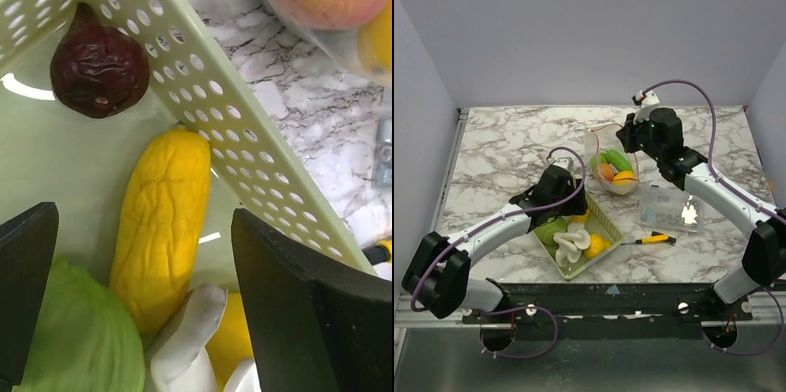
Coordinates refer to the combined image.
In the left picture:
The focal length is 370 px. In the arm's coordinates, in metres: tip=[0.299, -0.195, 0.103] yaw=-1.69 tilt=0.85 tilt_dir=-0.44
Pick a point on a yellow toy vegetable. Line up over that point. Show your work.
Yellow toy vegetable: pixel (164, 215)
Where the gripper would land: (101, 192)
Offset right in the picture ≈ 0.026 m
Offset up in the picture ≈ -0.009 m
Picture right, in the arm's axes = (cos(yaw), sin(yaw)) = (cos(-1.69), sin(-1.69)) = (-0.119, -0.993)
Picture up, in the arm's axes = (-sin(yaw), cos(yaw)) = (0.993, -0.119)
Move = offset right × picture right + offset up × picture up = 0.026 × (-0.119, -0.993) + (-0.009) × (0.993, -0.119) = (-0.012, -0.025) m
Goal = tip + move = (0.299, -0.195) + (-0.012, -0.025) = (0.287, -0.220) m
Length of the move = √((-0.012)² + (-0.025)²) = 0.028 m
Lined up before the move (within 0.02 m)? 0.028 ≥ 0.02, so no
